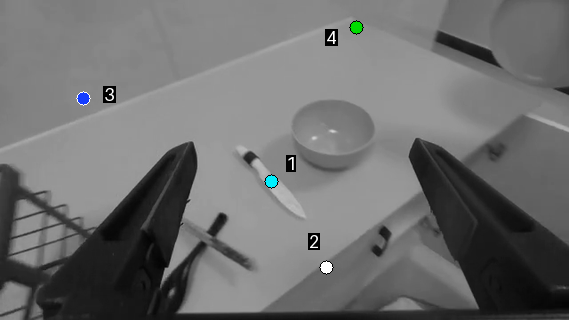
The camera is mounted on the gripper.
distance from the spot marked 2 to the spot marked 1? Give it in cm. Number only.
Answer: 17.2
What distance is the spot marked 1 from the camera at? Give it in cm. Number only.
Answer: 52.0
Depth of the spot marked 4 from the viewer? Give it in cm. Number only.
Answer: 97.8
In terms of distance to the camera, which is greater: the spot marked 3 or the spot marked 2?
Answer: spot marked 3
